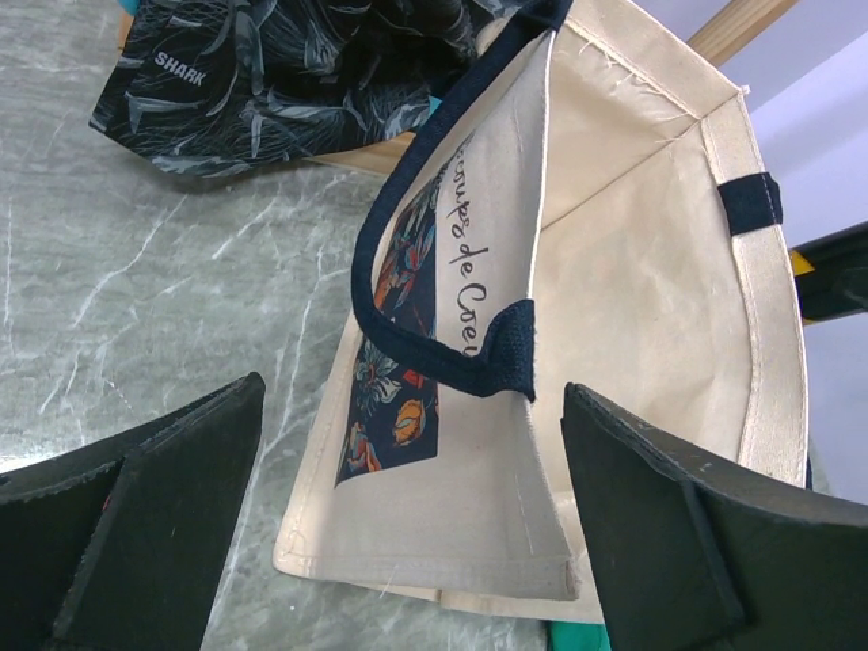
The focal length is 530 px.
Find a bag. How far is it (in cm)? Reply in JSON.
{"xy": [579, 210], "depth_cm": 45.1}
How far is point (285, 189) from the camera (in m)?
0.454
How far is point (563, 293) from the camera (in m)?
0.448
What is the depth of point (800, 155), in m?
0.809
